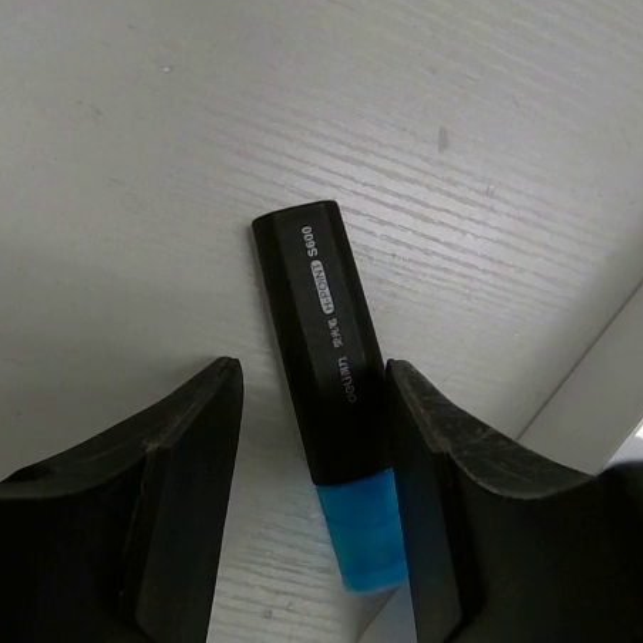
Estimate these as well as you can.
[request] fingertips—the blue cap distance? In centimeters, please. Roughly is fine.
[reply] 4cm
